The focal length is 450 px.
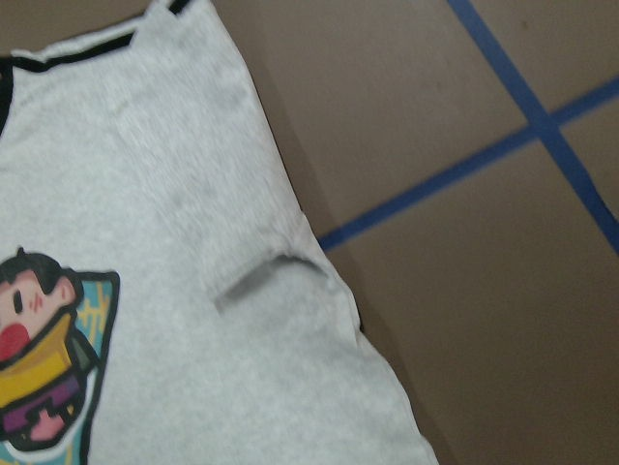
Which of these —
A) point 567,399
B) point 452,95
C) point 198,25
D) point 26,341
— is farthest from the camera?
point 26,341

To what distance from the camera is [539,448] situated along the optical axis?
21.8 cm

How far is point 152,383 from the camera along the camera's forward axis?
0.980ft

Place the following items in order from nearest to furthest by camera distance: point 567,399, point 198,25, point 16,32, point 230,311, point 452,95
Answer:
point 567,399 < point 452,95 < point 230,311 < point 198,25 < point 16,32

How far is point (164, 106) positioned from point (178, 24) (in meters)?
0.06

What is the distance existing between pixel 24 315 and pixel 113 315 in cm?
9.1

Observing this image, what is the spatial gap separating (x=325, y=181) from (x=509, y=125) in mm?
108

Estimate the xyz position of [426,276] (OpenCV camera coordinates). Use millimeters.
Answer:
(64, 25, 249)

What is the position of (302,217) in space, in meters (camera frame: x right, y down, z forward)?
(-0.005, -0.008, 0.272)

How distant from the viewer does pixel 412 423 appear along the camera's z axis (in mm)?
237

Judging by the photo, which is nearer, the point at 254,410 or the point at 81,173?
the point at 254,410

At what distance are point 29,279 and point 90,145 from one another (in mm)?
117

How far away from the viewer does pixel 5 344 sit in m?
0.35

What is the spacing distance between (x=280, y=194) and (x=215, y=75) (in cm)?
10.6

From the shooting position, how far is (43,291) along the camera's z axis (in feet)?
1.14

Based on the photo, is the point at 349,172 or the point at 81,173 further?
the point at 81,173

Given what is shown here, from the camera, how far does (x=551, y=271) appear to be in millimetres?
227

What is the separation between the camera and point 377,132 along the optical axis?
0.27 m

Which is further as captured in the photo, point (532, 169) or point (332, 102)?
point (332, 102)

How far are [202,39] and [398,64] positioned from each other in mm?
140

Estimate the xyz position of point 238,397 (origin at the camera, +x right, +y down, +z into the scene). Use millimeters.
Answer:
(-45, 102, 275)

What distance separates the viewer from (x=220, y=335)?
0.28 m

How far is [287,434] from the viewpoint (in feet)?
0.86
